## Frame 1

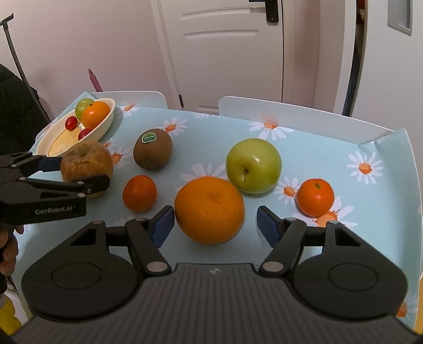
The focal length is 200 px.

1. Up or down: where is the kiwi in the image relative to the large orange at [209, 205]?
Up.
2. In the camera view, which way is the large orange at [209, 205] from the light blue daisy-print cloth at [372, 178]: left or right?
Left.
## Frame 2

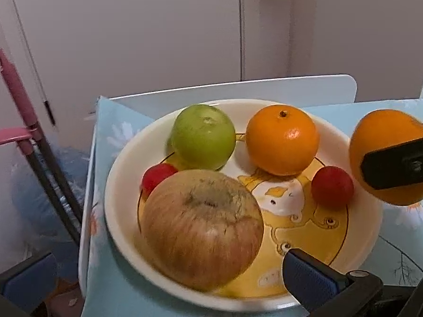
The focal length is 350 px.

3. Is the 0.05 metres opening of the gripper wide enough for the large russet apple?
No.
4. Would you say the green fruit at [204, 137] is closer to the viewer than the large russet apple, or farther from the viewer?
Farther.
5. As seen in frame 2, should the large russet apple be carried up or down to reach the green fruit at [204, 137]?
Up.
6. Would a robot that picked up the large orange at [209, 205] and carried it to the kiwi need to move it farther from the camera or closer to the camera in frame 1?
Farther.
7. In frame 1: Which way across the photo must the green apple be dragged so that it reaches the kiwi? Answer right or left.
Left.
